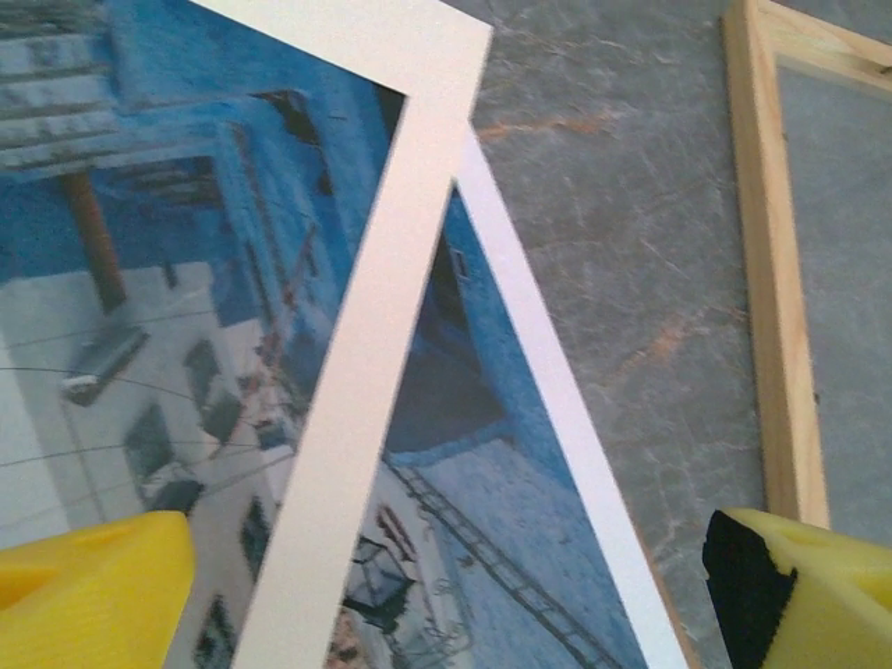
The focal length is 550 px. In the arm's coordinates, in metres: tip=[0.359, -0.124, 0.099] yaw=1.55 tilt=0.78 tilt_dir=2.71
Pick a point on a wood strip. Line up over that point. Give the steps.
Wood strip: at (790, 439)
Where the gripper would land: (351, 511)
Gap right in the picture ≈ 0.176 m
Gap up in the picture ≈ 0.023 m
Picture right, in the arm's axes = (cos(yaw), sin(yaw)) = (cos(1.55), sin(1.55)) = (0.021, 1.000)
Picture up, in the arm's axes = (-sin(yaw), cos(yaw)) = (-1.000, 0.021)
Move = gap right * picture right + gap up * picture up = 0.176 * (0.021, 1.000) + 0.023 * (-1.000, 0.021) = (-0.019, 0.176) m
Goal = tip + move = (0.359, -0.124) + (-0.019, 0.176) = (0.340, 0.052) m
Length of the move = sqrt((-0.019)^2 + 0.176^2) = 0.177 m
Already lined up (within 0.02 m)? 0.177 >= 0.02, so no
